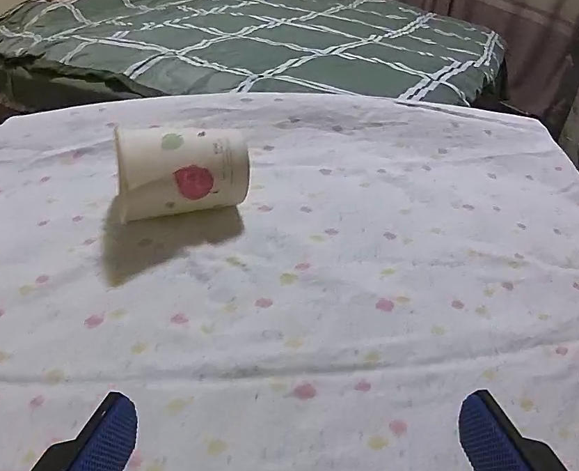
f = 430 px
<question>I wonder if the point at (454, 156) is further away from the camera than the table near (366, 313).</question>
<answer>Yes</answer>
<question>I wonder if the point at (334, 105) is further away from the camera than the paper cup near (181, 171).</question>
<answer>Yes</answer>
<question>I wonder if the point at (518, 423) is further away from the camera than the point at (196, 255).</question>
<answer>No</answer>
